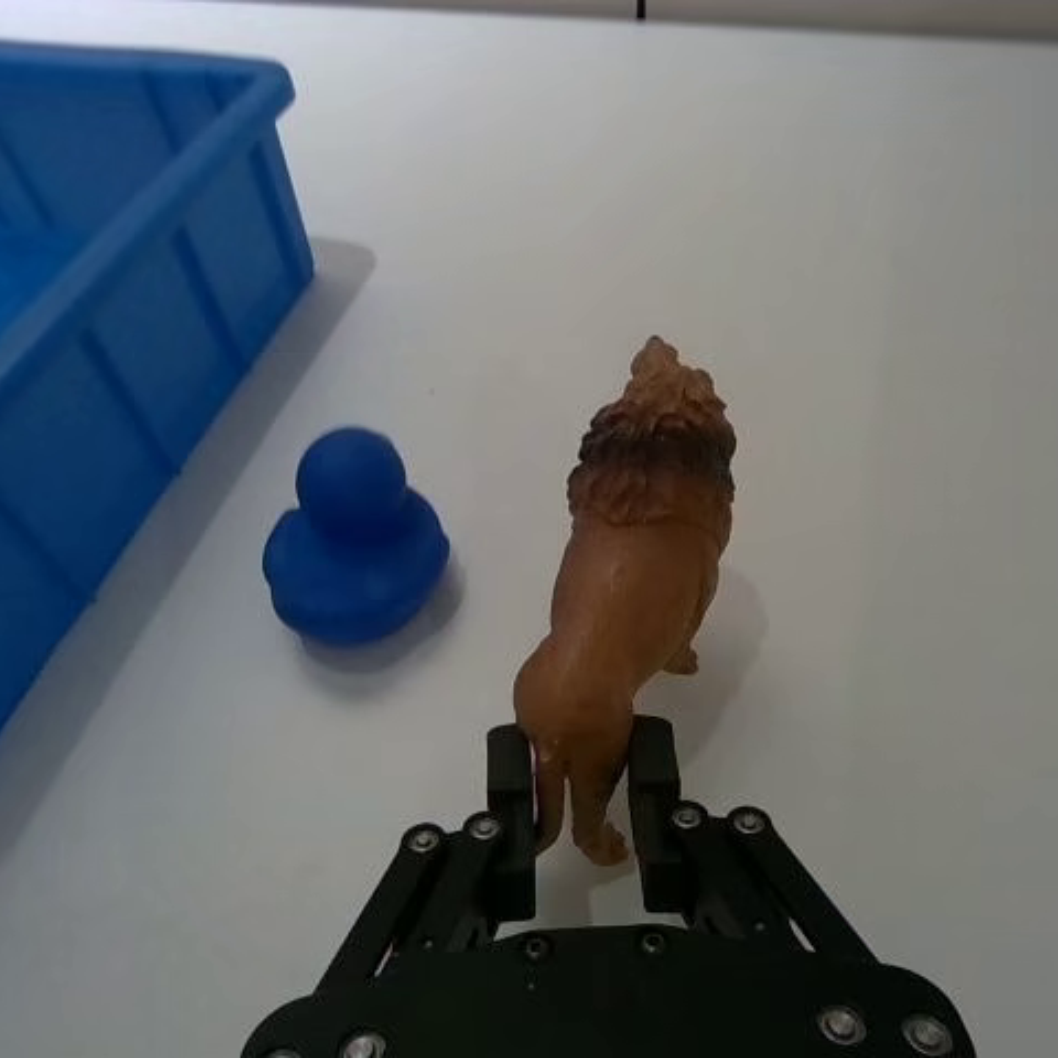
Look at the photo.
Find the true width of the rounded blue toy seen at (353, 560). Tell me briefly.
4.2 cm
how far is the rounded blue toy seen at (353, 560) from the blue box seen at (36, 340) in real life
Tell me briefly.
About 8.7 cm.
